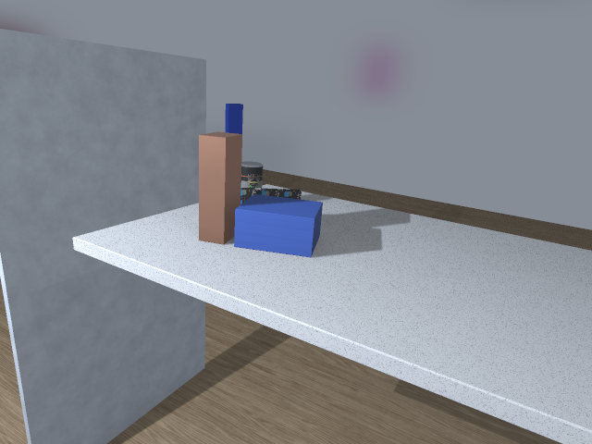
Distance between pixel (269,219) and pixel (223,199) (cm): 10 centimeters
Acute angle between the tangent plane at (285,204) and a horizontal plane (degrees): 0 deg
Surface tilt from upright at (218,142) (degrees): 0 deg
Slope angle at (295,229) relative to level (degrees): 90 deg
